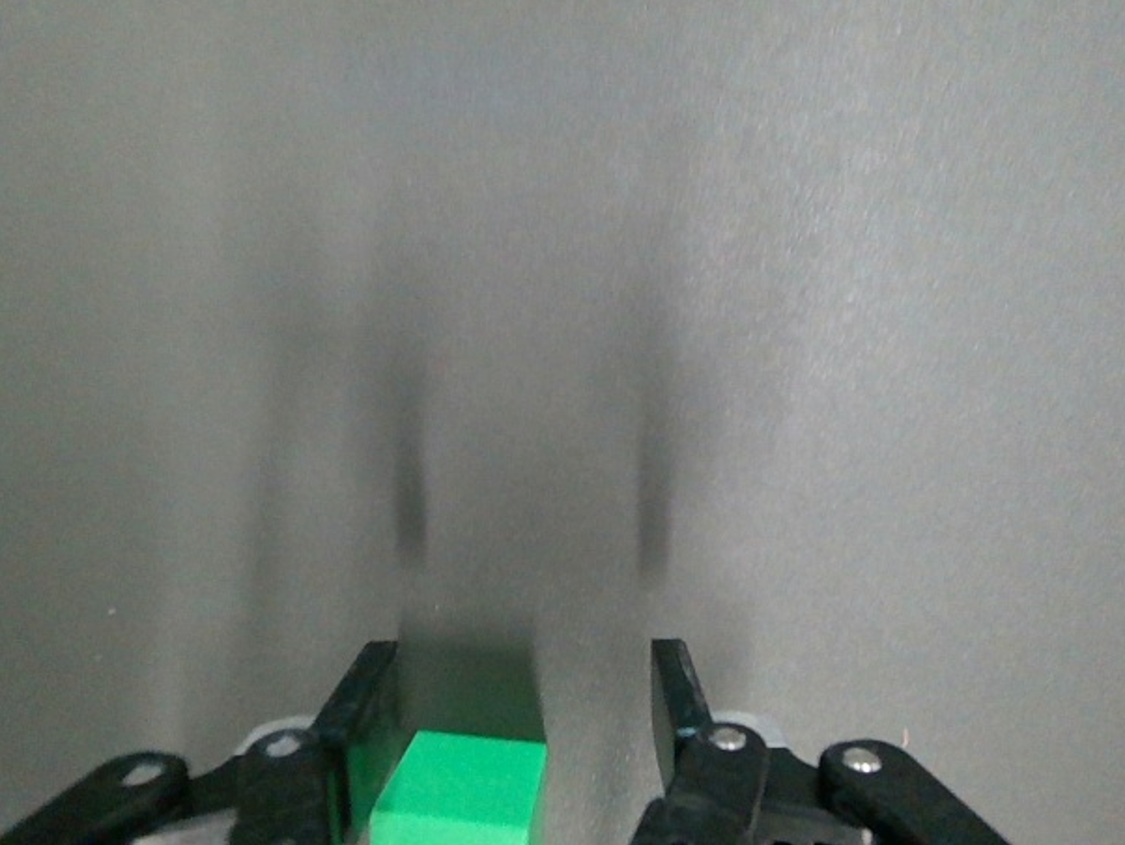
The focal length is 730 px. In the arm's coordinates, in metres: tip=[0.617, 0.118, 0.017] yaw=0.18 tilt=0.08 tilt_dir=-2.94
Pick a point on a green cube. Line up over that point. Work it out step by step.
Green cube: at (456, 804)
Spot straight below the gripper: (538, 668)
Gap right in the image ~ -0.015 m
Gap up in the image ~ -0.020 m
Image right, in the arm's axes = (cos(yaw), sin(yaw)) = (cos(0.18), sin(0.18)) = (0.984, 0.179)
Image up, in the arm's axes = (-sin(yaw), cos(yaw)) = (-0.179, 0.984)
Move = gap right * image right + gap up * image up = -0.015 * (0.984, 0.179) + (-0.020) * (-0.179, 0.984) = (-0.011, -0.022) m
Target = tip + move = (0.617, 0.118) + (-0.011, -0.022) = (0.606, 0.096) m
Length of the move = sqrt((-0.011)**2 + (-0.022)**2) = 0.025 m
Lined up to begin with (within 0.02 m)? 0.025 >= 0.02, so no
